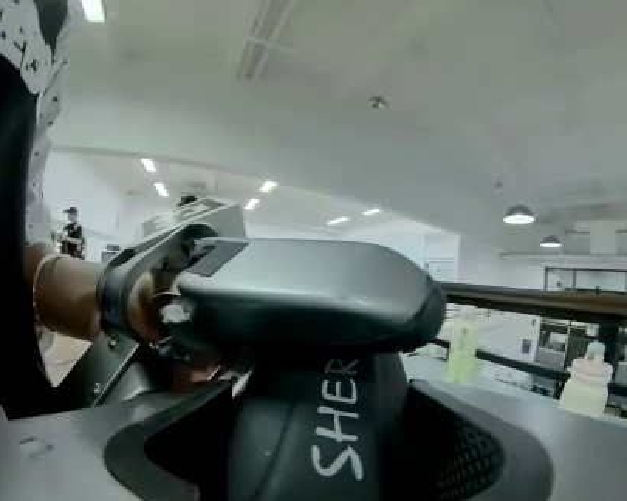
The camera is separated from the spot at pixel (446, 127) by 325 cm.
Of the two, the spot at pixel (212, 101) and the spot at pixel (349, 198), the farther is the spot at pixel (349, 198).
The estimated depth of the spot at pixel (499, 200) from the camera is 459 cm.
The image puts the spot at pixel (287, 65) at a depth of 258 cm.
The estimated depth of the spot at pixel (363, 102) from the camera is 312 cm.
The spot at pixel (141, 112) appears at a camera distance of 239 cm.
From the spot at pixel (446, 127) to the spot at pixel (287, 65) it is 257 cm.
